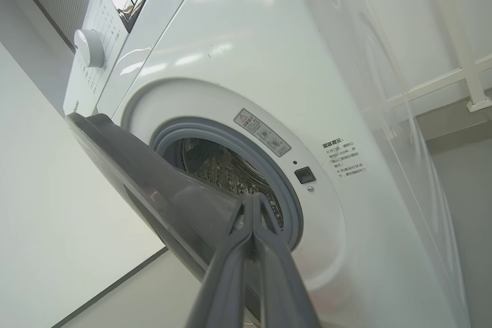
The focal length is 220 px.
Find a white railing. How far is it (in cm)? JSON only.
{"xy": [468, 73], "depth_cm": 63.2}
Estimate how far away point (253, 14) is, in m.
0.173
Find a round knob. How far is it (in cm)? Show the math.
Pixel: (89, 48)
Endpoints: (85, 29), (93, 67)
Size in pixels = √((93 − 85)² + (67 − 29)²) = 39 px
Real size ≈ 5.0 cm
Distance = focal length × real size / size in pixels = 220 × 5.0 / 39 = 28.2 cm
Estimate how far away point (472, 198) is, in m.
0.517
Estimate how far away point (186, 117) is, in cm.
31.0
